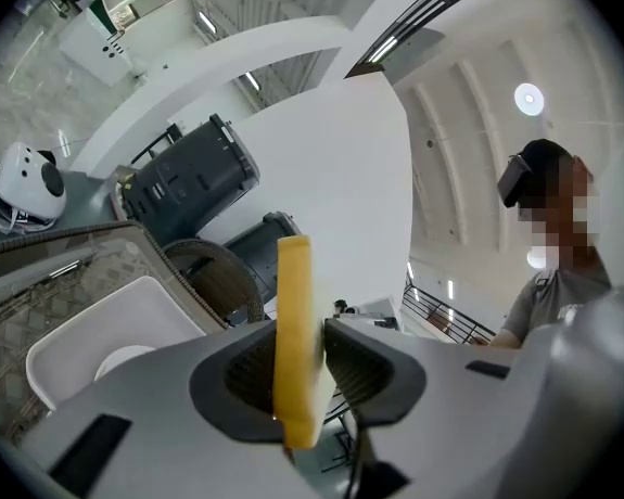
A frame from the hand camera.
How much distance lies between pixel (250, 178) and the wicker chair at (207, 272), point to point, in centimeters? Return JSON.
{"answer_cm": 57}

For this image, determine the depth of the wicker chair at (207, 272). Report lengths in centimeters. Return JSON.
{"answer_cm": 60}

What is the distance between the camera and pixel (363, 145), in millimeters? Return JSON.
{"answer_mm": 1375}

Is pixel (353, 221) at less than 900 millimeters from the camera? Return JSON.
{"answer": false}

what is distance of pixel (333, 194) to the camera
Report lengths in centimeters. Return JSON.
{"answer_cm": 142}

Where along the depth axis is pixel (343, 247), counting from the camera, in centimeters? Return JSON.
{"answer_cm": 154}

